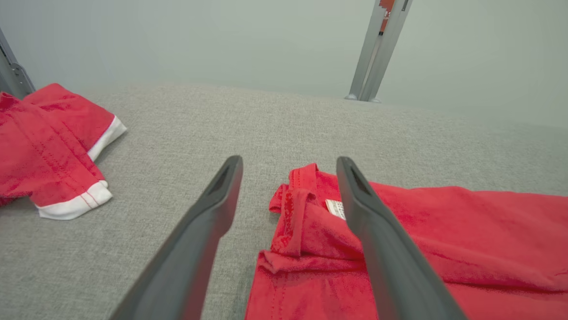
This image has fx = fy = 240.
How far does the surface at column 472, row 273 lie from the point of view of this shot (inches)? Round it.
6
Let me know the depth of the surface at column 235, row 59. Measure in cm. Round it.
62
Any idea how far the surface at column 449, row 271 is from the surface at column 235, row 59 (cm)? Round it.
62
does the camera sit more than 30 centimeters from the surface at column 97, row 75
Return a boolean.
true
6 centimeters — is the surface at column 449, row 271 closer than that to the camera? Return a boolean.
false
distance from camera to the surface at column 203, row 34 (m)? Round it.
0.58
